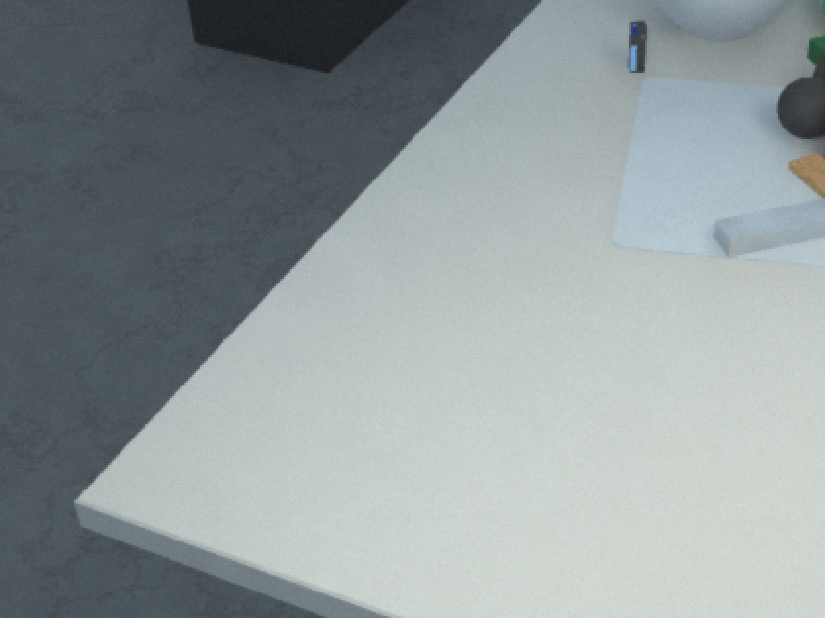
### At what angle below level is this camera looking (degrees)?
40

